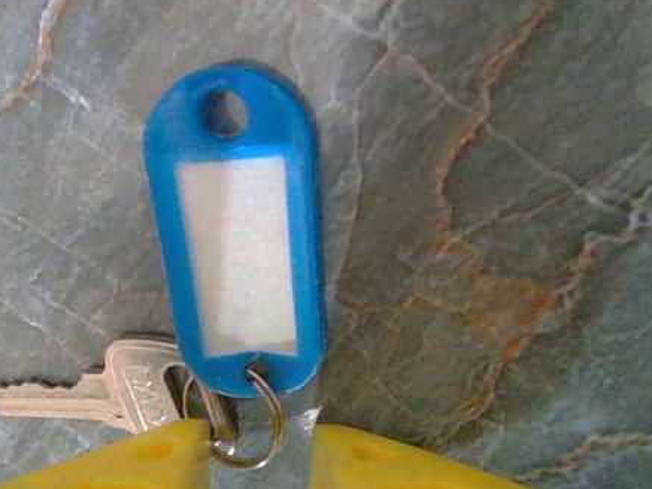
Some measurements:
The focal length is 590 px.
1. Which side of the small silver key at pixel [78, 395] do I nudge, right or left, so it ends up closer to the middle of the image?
left
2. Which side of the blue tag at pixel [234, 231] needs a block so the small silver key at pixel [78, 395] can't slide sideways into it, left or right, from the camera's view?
left
